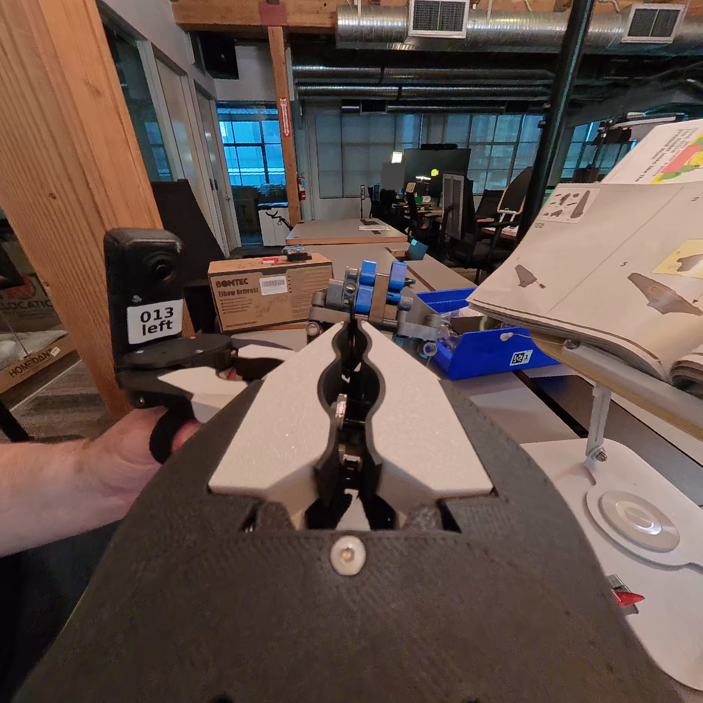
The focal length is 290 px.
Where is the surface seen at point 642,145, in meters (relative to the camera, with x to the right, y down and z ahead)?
(0.359, -0.254, 0.364)

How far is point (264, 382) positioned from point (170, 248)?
164 mm

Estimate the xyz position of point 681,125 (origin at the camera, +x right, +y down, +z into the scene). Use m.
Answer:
(0.383, -0.262, 0.342)

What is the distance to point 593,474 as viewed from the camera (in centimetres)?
35.4

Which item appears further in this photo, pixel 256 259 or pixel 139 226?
pixel 256 259

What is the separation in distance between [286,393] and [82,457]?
0.21m

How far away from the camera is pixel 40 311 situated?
2.21 m

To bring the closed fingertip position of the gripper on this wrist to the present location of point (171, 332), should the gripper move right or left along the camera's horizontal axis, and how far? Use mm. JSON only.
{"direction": "left", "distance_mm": 142}

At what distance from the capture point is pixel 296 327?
746mm

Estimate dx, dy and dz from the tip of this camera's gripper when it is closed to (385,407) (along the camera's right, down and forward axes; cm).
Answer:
(0.9, 3.1, -6.8)

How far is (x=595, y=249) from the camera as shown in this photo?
1.027 feet

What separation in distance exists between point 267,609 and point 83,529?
0.933ft

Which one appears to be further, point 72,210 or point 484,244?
point 484,244

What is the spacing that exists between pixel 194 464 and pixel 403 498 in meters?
0.05

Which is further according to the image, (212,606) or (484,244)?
(484,244)

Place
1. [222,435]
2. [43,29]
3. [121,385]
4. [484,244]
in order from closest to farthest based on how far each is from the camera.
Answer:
1. [222,435]
2. [121,385]
3. [43,29]
4. [484,244]

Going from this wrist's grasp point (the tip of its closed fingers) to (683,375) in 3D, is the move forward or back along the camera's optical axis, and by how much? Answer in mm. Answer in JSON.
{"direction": "forward", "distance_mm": 47}

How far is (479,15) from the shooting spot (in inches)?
137.29

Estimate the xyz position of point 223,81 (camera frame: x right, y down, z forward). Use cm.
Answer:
(-215.0, -451.8, 494.1)

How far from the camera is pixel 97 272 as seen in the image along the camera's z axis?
0.55m

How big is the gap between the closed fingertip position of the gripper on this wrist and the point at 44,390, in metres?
2.45

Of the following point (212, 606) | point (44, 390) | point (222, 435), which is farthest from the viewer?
point (44, 390)

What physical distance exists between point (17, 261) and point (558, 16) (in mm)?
6173

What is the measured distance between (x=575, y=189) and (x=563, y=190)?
0.01 m

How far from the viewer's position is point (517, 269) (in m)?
0.39

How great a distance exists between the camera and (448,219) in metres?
1.63

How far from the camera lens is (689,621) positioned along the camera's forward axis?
0.24m
